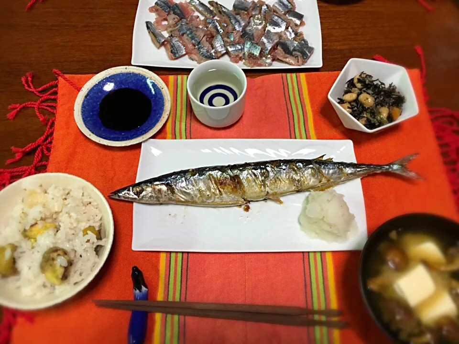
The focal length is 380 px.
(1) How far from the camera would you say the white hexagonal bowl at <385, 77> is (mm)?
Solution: 402 mm
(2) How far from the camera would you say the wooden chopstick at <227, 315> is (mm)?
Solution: 319 mm
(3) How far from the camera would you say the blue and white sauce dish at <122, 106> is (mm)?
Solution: 399 mm
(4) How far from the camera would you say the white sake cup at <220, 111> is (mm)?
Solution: 370 mm
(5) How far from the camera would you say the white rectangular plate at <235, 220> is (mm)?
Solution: 351 mm
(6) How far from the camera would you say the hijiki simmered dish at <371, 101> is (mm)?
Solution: 380 mm
